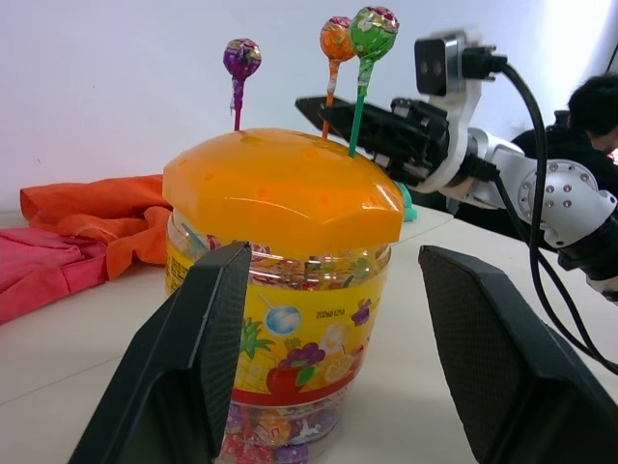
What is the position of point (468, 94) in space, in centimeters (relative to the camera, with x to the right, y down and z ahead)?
(11.4, -9.9, 26.8)

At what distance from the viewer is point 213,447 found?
0.228 feet

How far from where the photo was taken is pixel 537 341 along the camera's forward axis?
0.06 m

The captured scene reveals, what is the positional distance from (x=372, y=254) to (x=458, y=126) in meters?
0.13

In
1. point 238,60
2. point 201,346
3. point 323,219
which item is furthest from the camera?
point 238,60

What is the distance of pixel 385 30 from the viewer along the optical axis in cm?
19.3

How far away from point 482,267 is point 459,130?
21.5 cm

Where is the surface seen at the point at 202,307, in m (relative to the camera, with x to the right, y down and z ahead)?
(-0.019, 0.013, 0.067)

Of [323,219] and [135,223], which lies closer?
[323,219]

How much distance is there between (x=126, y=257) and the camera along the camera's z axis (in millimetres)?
419

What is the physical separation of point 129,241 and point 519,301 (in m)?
0.43

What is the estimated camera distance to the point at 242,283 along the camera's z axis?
9.3cm

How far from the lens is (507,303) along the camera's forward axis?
0.224 ft

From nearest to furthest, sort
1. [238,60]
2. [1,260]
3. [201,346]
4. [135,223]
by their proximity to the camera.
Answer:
[201,346], [238,60], [1,260], [135,223]

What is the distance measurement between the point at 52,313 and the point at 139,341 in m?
0.37

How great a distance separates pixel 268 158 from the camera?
0.19 metres

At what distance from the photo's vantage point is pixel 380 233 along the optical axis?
196 mm

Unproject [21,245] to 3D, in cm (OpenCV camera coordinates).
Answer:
(-30.2, 1.2, 39.5)

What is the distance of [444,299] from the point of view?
88 millimetres

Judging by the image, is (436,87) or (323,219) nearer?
(323,219)

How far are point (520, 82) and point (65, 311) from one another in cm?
43.1

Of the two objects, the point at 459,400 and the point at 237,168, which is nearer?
the point at 459,400

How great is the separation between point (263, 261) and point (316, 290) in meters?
0.03
